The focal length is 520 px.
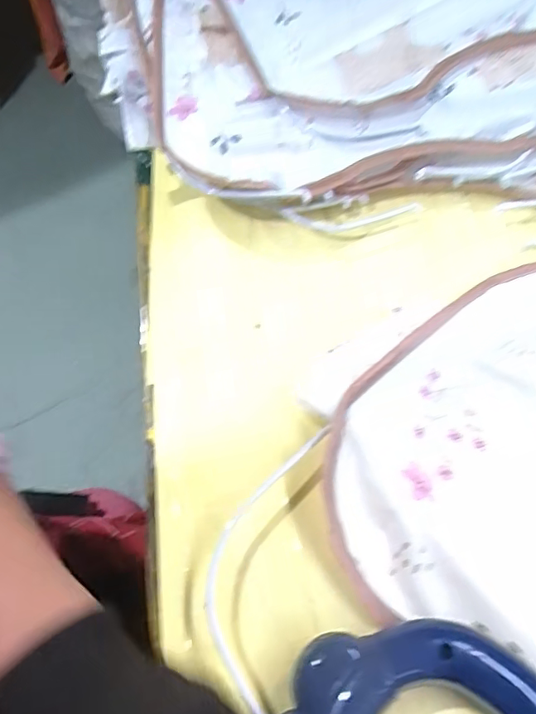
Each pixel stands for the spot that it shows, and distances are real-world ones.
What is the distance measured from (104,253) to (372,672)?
1.351m

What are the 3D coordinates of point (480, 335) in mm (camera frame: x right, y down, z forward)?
(152, -15, 365)

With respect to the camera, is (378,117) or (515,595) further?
(378,117)

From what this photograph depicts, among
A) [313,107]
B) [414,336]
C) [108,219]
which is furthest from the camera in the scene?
[108,219]

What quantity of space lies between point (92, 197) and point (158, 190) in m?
1.085

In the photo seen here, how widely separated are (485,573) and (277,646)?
0.123m

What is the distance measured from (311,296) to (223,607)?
0.692 feet

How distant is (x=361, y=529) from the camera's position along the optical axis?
0.314 meters

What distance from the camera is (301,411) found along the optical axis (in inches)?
13.51

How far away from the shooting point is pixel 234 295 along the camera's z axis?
39.5 cm

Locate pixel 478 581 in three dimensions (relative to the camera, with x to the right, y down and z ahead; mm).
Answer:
(118, 124, 299)

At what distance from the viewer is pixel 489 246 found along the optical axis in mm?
413

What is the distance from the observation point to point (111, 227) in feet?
4.655

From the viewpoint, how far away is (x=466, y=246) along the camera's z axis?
1.356 feet

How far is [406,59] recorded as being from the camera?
42.7cm

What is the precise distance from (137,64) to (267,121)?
0.435ft

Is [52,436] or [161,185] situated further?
[52,436]

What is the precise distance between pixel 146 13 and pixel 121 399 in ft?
2.618

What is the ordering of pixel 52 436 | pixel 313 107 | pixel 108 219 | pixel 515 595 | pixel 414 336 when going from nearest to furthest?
pixel 515 595
pixel 414 336
pixel 313 107
pixel 52 436
pixel 108 219

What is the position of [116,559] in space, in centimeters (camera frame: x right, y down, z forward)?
(-11.6, 15.5, 42.6)

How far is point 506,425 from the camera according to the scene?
34.3 centimetres

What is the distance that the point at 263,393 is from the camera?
35.4 cm

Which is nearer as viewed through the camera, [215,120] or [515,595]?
[515,595]
